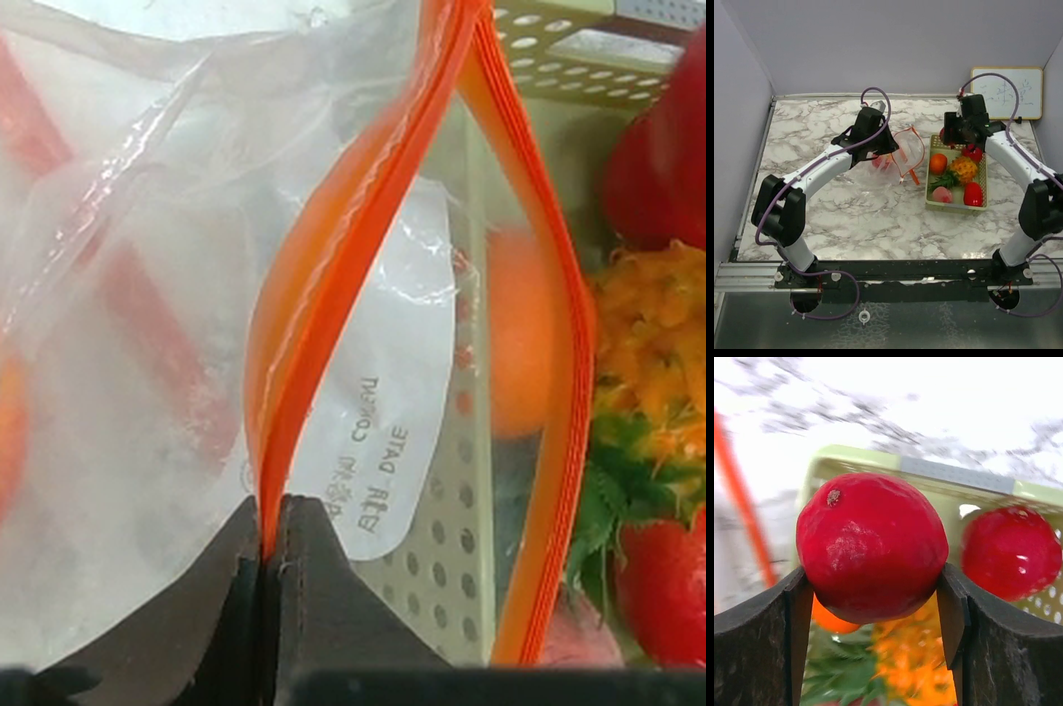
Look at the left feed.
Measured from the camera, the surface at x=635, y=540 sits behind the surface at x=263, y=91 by 3.0 in.
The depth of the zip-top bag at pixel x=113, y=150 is 11.3 in.
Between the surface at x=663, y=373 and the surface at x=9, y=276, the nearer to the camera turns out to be the surface at x=9, y=276.
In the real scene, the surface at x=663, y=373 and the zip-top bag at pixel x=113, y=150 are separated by 8.0 in, point to point.
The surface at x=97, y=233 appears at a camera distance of 11.2 in.
